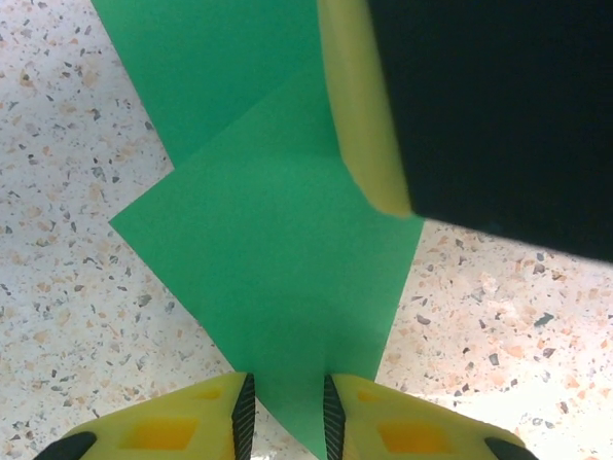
The TCP must translate sideways to align with the green paper at (259, 233), by 0.008 metres left.
To be level with the green paper at (259, 233), the gripper must still advance 0.027 metres.
In the wrist camera image, pointing straight at the green paper at (259, 233) requires the gripper to move up.
